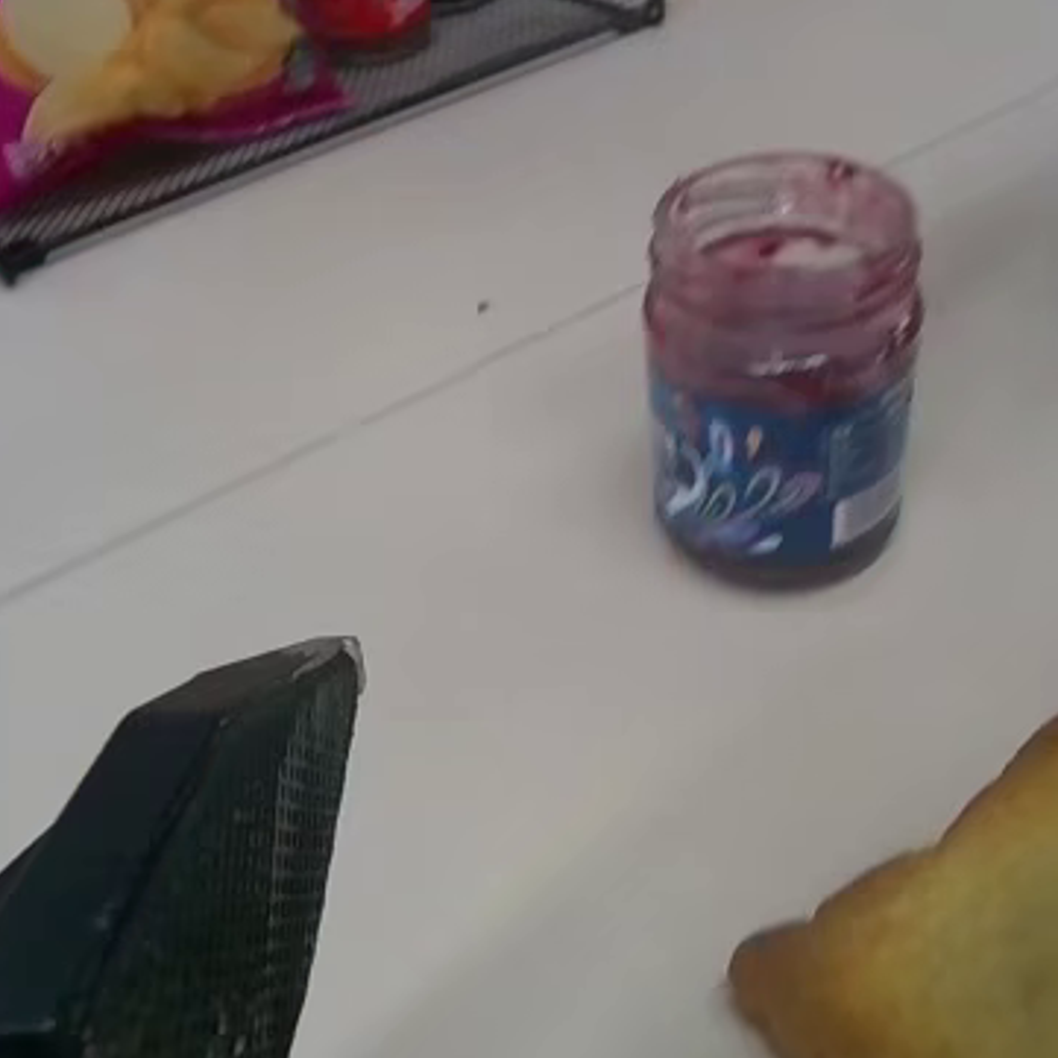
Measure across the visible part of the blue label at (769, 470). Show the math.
Physical size ≈ 5.2 cm
Opposite edges: (654, 469), (897, 472)
Size in the image = √((897 − 654)² + (472 − 469)²) = 243 px
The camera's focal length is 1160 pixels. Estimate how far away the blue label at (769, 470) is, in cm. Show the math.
Depth = focal length × physical size / size in the image = 1160 × 5.2 / 243 = 24.8 cm
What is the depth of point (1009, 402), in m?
0.300
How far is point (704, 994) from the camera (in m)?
0.189
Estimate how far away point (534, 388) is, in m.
0.317
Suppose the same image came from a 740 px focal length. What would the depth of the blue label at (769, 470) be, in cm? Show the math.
Depth = focal length × physical size / size in the image = 740 × 5.2 / 243 = 15.8 cm
